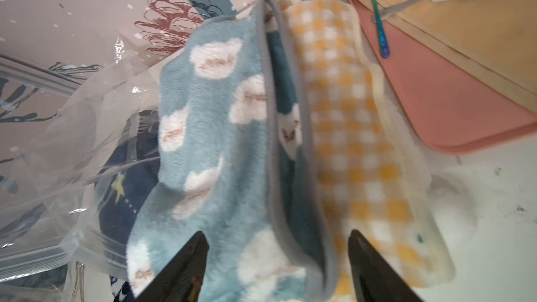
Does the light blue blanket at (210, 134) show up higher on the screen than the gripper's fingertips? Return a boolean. True.
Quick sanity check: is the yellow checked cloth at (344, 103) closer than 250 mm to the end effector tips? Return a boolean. True
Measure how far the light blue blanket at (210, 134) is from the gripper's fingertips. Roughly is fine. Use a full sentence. Right now, the light blue blanket at (210, 134) is 135 mm from the gripper tips.
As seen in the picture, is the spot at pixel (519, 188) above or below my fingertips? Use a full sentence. The spot at pixel (519, 188) appears above the fingertips in the picture.
